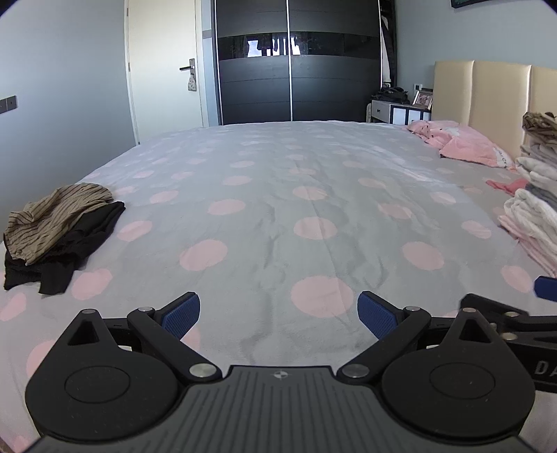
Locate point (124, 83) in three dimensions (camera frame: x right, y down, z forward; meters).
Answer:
(-1.514, -1.445, 1.891)

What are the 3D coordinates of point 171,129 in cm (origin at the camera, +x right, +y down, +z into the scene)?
(-106.3, -101.4, 225.8)

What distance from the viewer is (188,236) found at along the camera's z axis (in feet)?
1.313

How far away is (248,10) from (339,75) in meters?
1.061

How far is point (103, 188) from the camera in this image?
0.546m

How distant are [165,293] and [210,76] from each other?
92.16 inches

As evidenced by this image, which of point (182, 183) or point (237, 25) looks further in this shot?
point (237, 25)

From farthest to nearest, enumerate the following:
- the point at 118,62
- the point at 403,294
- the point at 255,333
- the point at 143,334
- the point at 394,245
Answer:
the point at 118,62 → the point at 394,245 → the point at 403,294 → the point at 255,333 → the point at 143,334

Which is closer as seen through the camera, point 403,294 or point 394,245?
point 403,294

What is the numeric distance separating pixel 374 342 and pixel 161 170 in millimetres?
748

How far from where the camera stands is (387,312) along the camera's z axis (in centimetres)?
10.9

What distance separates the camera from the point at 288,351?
0.227m

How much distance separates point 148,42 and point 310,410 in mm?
2835

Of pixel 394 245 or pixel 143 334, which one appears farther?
pixel 394 245

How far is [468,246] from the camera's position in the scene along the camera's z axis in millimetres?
351

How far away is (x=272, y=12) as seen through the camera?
1.724 m

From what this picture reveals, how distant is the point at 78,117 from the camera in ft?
4.528

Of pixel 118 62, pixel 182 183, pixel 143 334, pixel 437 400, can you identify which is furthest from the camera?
pixel 118 62

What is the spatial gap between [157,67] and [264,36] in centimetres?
104.2

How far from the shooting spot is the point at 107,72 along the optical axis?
1588 millimetres

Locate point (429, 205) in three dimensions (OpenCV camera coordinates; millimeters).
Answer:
(310, -57, 479)

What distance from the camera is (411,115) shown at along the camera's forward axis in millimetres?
1543

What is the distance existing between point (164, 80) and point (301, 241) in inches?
96.41
